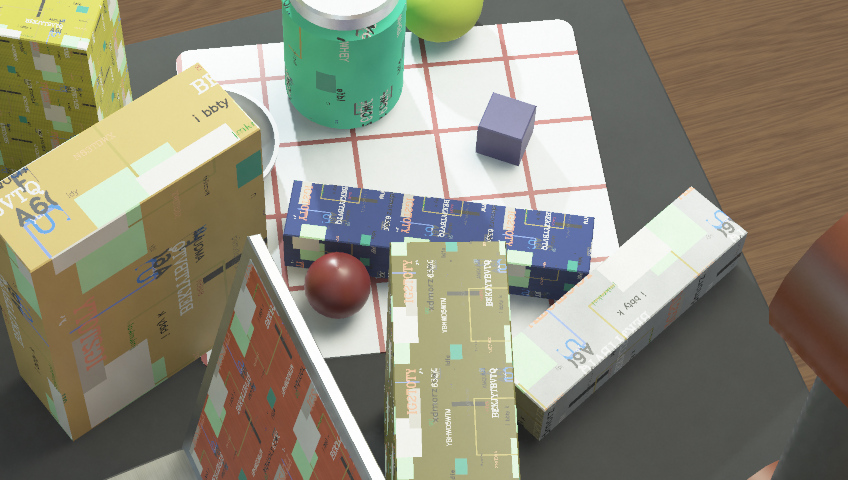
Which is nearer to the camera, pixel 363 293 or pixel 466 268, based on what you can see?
pixel 466 268

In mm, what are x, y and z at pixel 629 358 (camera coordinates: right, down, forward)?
(132, 76, 1307)

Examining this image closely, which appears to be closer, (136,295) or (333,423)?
(333,423)

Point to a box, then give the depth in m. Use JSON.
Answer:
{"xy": [386, 217], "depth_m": 1.315}

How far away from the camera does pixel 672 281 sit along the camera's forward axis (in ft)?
4.250

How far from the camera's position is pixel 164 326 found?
1.238 m

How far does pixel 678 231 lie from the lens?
131.6 centimetres

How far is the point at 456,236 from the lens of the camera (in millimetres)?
1309

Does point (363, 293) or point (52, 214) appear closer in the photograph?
point (52, 214)

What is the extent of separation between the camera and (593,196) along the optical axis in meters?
1.376

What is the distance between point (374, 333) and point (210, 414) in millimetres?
155

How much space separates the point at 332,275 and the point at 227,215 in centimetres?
11.6

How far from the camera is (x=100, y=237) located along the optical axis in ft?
3.659

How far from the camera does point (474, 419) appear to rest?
1.061m

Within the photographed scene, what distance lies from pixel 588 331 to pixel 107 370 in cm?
29.8

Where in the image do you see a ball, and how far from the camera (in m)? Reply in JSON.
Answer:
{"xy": [337, 285], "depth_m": 1.286}

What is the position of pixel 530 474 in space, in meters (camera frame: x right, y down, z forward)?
(0.066, 0.146, 1.266)

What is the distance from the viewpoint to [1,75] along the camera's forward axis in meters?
1.248

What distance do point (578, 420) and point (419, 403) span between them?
24.6 cm
